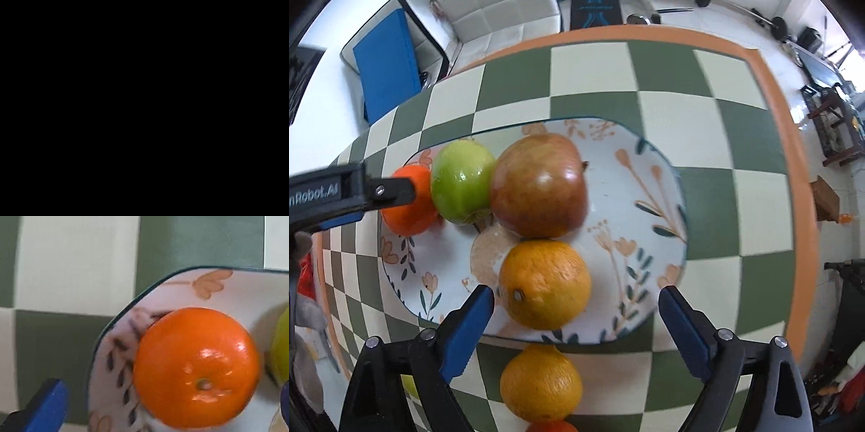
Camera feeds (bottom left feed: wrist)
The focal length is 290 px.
the bright orange mandarin @ (195, 366) depth (from camera)	121 mm
gripper opening for the bright orange mandarin @ (195, 366)	60 mm
